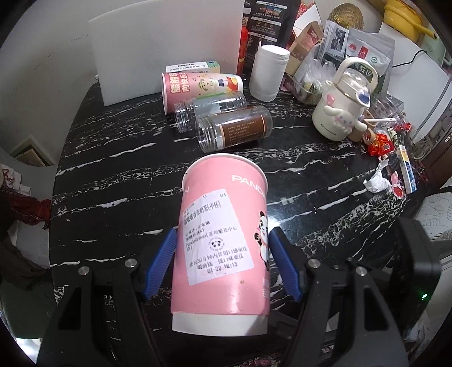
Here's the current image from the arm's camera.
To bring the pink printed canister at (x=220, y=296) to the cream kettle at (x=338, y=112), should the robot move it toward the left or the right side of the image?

right

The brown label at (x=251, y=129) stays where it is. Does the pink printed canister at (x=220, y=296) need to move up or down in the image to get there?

up

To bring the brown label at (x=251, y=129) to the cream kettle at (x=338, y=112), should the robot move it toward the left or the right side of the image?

right

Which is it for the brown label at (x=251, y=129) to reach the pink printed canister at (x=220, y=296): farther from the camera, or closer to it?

closer

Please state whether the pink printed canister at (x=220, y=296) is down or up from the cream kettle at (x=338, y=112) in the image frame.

down

